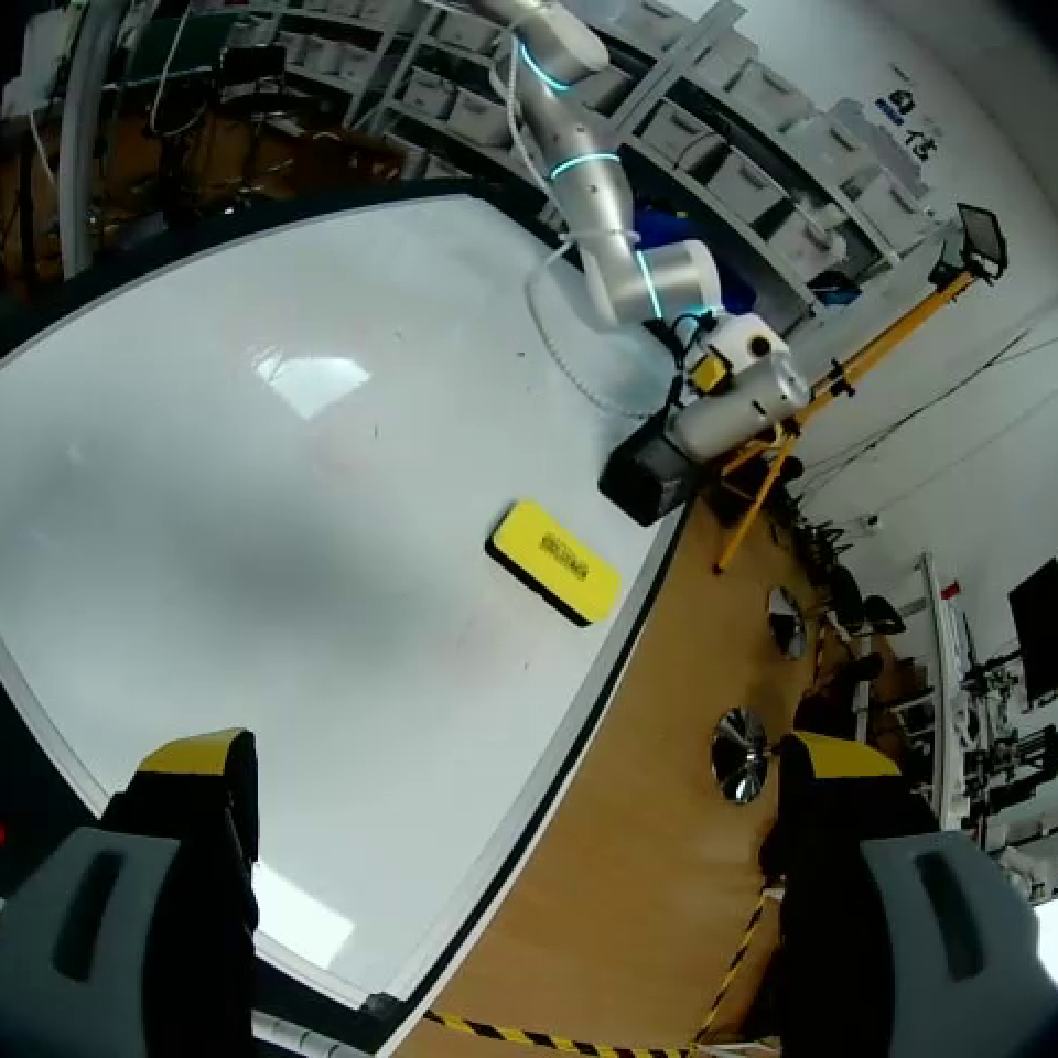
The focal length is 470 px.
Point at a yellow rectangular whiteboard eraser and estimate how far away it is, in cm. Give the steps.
Position in the image: (530, 541)
Edges: (503, 521), (610, 609)
Size in the image = √((610 − 503)² + (609 − 521)²) = 139 px
Real size ≈ 11.1 cm
Distance = focal length × real size ÷ size in the image = 470 × 11.1 ÷ 139 = 37.5 cm
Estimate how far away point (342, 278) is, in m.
0.419
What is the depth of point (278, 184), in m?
1.382
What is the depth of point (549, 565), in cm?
35.7
